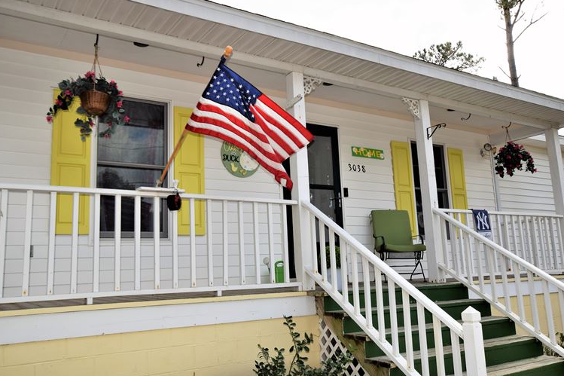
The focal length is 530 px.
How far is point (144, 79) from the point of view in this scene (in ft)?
17.6

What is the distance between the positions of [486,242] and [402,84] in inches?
71.3

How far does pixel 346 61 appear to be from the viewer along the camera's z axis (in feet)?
16.2

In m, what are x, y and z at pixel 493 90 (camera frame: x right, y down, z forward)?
(2.40, -1.11, 6.01)

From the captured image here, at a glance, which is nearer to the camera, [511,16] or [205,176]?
[205,176]

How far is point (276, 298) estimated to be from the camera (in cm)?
437

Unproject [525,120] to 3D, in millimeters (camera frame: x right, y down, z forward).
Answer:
(3233, -901, 7041)

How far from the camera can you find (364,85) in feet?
17.8

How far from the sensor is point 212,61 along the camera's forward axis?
520 centimetres

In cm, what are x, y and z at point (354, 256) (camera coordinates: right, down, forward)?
(56, 53, 417)

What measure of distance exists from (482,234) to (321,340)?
2570 millimetres

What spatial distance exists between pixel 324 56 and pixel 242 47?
78cm

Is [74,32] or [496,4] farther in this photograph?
[496,4]

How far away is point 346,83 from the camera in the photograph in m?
5.29

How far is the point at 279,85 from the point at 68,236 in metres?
2.75

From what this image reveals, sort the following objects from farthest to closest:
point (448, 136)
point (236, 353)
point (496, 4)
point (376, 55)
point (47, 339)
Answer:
point (496, 4)
point (448, 136)
point (376, 55)
point (236, 353)
point (47, 339)

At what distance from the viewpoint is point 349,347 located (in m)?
4.14

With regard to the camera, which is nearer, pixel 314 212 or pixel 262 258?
pixel 314 212

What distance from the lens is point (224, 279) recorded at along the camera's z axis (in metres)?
4.17

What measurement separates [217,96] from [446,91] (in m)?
3.15

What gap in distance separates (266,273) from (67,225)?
7.05ft

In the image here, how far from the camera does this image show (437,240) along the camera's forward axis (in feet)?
18.6

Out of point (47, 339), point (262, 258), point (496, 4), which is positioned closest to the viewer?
point (47, 339)
